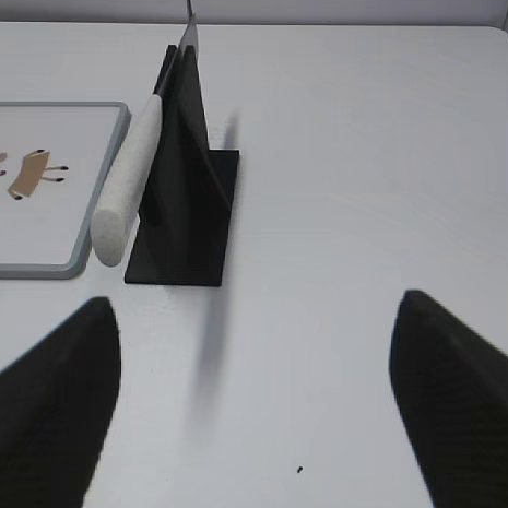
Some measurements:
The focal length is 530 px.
Counting only the direction the gripper points, the black knife stand at (190, 192) is ahead of the jaw tips by 0.310 metres.
For the fingers to line up with the black knife stand at (190, 192), the hand should shift 0.049 metres to the left.
